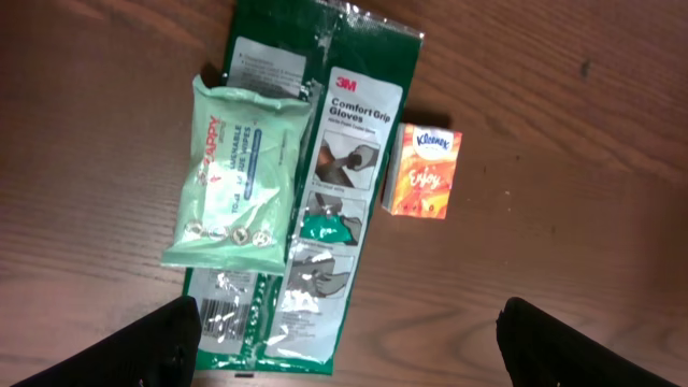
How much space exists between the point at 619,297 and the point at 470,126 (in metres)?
0.313

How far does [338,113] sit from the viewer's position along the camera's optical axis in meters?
0.260

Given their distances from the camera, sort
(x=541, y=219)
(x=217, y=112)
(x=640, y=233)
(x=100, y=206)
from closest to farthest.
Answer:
1. (x=217, y=112)
2. (x=100, y=206)
3. (x=541, y=219)
4. (x=640, y=233)

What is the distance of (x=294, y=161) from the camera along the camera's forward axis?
24.4 centimetres

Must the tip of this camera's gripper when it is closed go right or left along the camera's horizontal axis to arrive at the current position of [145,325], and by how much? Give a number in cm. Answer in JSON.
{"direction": "left", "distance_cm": 4.3}

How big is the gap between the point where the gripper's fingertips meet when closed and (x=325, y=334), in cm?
22.3

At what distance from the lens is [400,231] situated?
0.317 metres

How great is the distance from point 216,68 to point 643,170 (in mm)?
452

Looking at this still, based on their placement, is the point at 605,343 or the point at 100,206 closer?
the point at 100,206

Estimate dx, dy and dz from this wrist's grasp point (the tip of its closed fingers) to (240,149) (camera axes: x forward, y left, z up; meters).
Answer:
(0.132, 0.069, 0.063)

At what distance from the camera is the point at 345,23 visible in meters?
0.254

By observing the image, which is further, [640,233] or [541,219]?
[640,233]

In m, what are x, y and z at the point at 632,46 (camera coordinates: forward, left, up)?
(0.345, -0.285, 0.147)

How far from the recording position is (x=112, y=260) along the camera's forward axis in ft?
0.832

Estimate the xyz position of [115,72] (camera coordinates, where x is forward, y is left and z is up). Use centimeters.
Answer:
(22.9, 15.4, 8.1)

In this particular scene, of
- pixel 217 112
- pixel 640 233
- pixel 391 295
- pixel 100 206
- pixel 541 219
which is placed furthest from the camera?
pixel 640 233

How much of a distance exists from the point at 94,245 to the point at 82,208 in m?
0.028

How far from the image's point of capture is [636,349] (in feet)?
1.500

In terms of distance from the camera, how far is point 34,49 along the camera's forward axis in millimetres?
215

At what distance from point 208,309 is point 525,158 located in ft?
1.030

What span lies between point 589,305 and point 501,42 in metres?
0.327

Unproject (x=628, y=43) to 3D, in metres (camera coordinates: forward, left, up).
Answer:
(0.342, -0.278, 0.150)

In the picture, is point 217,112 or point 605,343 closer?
point 217,112

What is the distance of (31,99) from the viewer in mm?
219

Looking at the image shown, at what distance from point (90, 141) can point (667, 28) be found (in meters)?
0.529

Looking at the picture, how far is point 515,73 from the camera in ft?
1.029

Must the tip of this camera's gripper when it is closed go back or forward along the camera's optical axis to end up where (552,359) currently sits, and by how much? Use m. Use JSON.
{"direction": "back", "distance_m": 0.024}
